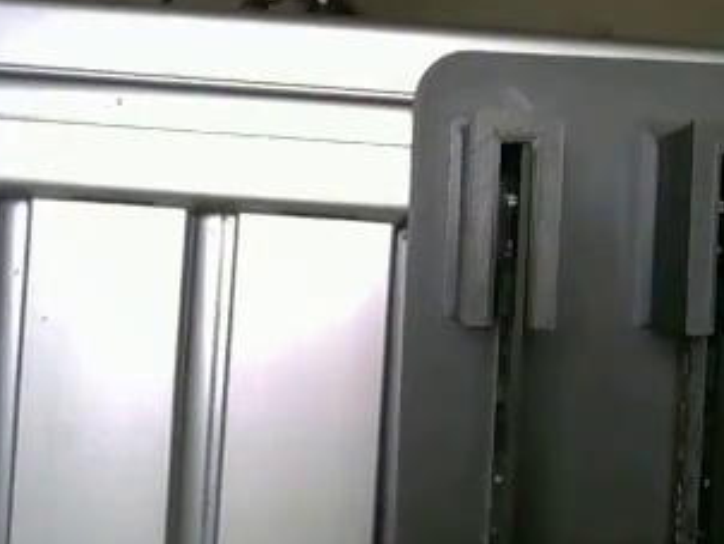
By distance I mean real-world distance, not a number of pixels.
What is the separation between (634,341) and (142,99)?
10.4 centimetres

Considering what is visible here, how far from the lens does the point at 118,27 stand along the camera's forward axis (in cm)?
18.5

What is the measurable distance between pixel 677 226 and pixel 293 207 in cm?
7.2

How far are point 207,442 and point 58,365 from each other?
0.032 m

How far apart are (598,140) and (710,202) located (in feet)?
0.088

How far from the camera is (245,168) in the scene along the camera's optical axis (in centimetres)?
18.3

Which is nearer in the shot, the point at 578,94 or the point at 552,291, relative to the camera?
the point at 552,291

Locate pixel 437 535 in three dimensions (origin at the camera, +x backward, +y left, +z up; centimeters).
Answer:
(-17.5, -1.4, -4.9)

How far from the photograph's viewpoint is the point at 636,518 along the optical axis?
0.171 metres

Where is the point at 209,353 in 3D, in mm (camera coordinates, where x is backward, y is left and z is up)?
(-186, 29, -16)

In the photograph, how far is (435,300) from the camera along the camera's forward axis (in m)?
0.175

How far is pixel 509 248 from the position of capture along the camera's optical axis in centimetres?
15.5

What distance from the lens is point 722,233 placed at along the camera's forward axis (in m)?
0.156

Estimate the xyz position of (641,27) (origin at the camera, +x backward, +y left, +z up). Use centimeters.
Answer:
(-103.8, -31.3, 27.4)

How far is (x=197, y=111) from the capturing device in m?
0.184

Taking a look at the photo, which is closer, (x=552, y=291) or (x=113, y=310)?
(x=552, y=291)

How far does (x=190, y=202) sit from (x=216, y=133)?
1.4 centimetres

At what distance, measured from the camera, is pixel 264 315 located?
0.183m

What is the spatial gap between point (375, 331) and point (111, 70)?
7.1cm

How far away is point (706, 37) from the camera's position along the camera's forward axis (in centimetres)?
103.5

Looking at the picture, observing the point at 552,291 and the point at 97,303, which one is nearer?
the point at 552,291
